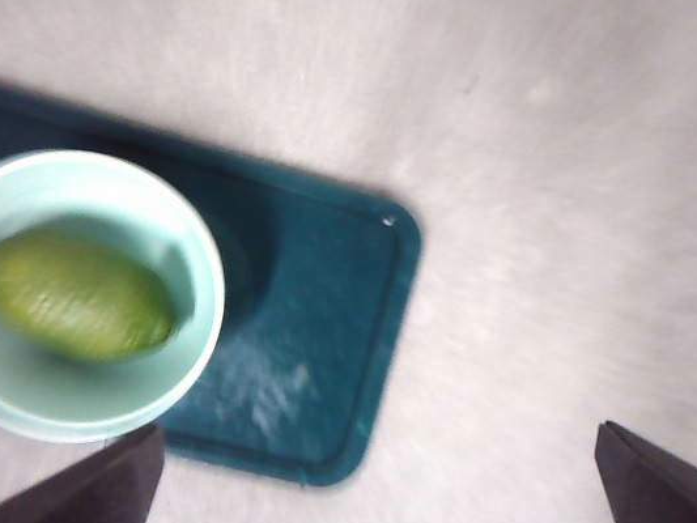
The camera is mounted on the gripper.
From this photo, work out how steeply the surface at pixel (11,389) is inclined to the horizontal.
approximately 55°
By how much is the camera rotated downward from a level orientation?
approximately 85°
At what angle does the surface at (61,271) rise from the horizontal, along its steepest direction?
approximately 18°
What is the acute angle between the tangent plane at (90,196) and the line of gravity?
approximately 35°
